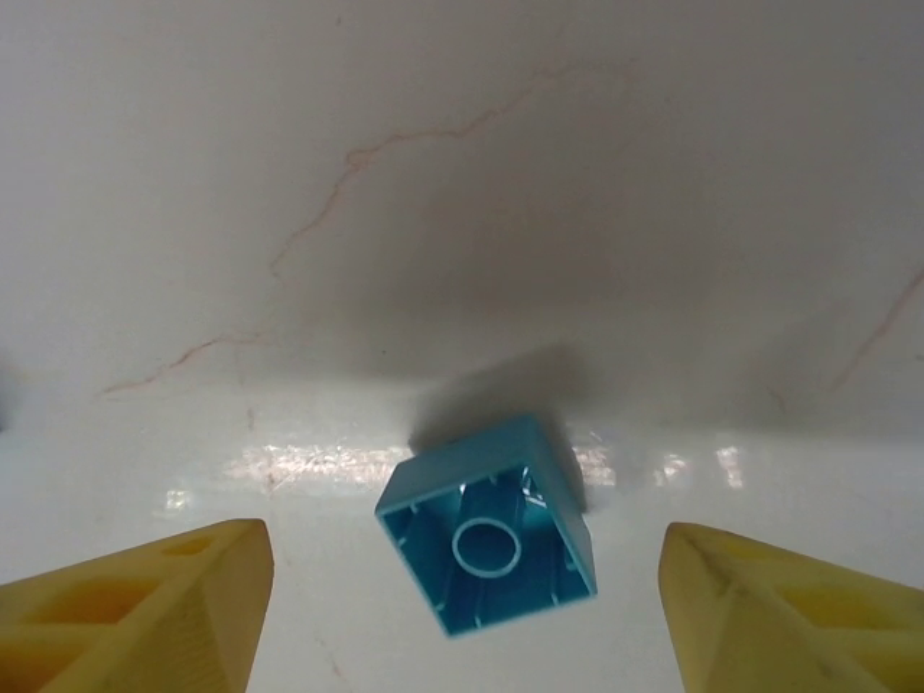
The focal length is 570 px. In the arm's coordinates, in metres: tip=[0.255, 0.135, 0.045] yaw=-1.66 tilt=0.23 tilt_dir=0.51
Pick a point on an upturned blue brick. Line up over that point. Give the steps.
Upturned blue brick: pixel (490, 543)
Where the gripper would land: (475, 510)
Gap right in the image ≈ 0.003 m
Gap up in the image ≈ -0.009 m
Image right, in the arm's axes = (cos(yaw), sin(yaw)) = (cos(-1.66), sin(-1.66)) = (-0.089, -0.996)
Image up, in the arm's axes = (-sin(yaw), cos(yaw)) = (0.996, -0.089)
Move = gap right × image right + gap up × image up = 0.003 × (-0.089, -0.996) + (-0.009) × (0.996, -0.089) = (-0.009, -0.002) m
Goal = tip + move = (0.255, 0.135) + (-0.009, -0.002) = (0.246, 0.133) m
Length of the move = √((-0.009)² + (-0.002)²) = 0.009 m
Already lined up (within 0.02 m)? 0.009 < 0.02, so yes
